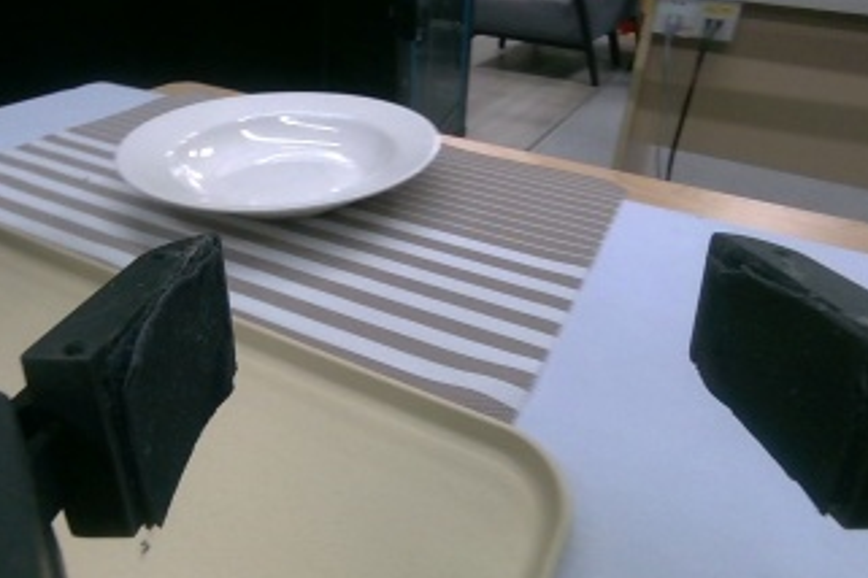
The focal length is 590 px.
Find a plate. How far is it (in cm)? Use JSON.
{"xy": [274, 149], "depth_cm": 45.4}
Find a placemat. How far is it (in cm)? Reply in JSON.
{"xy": [444, 266], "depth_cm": 33.9}
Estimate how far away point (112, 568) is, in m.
0.18
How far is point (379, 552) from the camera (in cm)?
18.9
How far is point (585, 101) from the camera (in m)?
2.92
